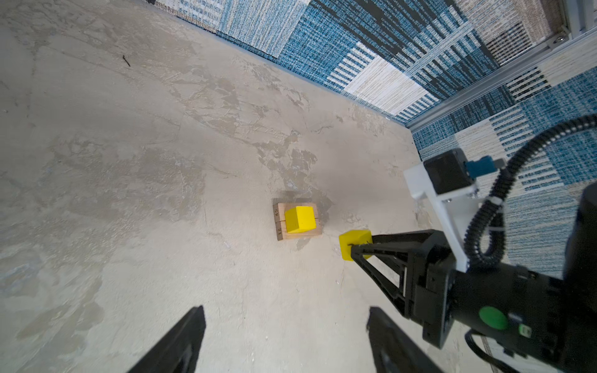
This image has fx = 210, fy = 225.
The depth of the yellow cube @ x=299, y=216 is 28.1 centimetres.
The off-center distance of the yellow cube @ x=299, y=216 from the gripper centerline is 2.0 centimetres to the right.
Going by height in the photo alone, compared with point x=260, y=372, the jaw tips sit higher.
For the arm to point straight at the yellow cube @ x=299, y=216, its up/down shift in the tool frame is 7.9 centimetres down.
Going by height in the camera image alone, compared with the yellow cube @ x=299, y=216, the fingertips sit lower.
